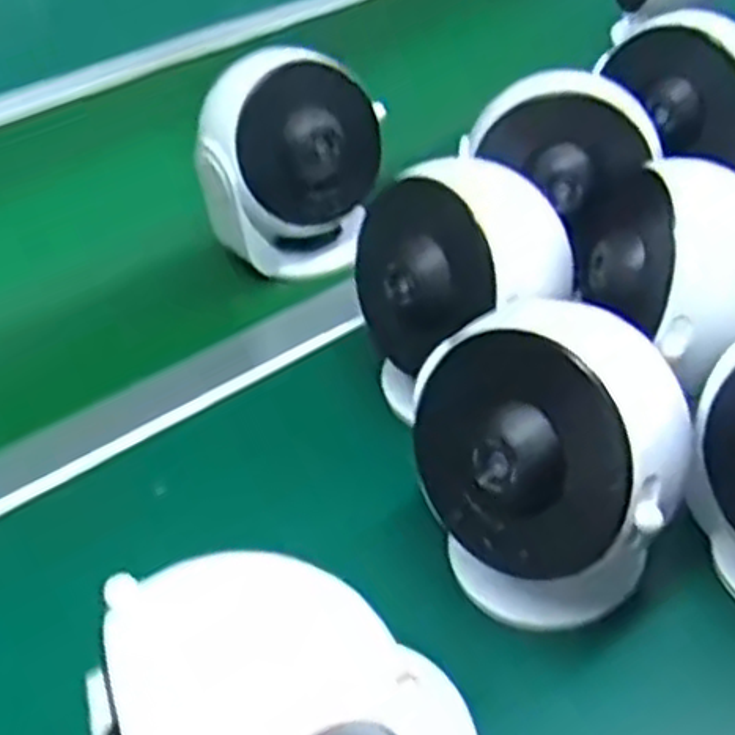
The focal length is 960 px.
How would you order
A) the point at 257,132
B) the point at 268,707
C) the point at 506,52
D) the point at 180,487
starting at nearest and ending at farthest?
1. the point at 268,707
2. the point at 180,487
3. the point at 257,132
4. the point at 506,52

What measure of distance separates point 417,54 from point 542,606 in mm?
607

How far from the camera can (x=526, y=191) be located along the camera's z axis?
1.484 feet

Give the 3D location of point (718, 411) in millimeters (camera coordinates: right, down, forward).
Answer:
(139, 17, 366)

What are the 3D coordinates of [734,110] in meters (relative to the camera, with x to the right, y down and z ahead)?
(0.206, -0.145, 0.520)

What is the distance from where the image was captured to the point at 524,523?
35.9 cm

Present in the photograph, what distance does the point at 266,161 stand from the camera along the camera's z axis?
55.6 cm

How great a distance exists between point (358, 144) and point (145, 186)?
1.748ft

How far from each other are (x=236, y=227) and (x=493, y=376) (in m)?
0.271

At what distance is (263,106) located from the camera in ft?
1.809

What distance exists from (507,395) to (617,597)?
10.3 centimetres

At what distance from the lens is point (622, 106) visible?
49.7 cm

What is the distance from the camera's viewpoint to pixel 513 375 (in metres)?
0.352

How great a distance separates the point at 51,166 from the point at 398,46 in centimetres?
40.3

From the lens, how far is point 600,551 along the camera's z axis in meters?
0.341

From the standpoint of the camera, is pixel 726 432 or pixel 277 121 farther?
pixel 277 121

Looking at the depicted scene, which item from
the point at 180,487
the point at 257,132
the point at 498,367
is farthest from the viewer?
the point at 257,132

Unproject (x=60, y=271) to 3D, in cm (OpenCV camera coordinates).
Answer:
(-32.9, -10.4, 107.4)

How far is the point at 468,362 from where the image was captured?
1.201ft

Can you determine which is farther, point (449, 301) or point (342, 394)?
point (342, 394)

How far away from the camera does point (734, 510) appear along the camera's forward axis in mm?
371

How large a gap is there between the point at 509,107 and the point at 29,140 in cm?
68.6
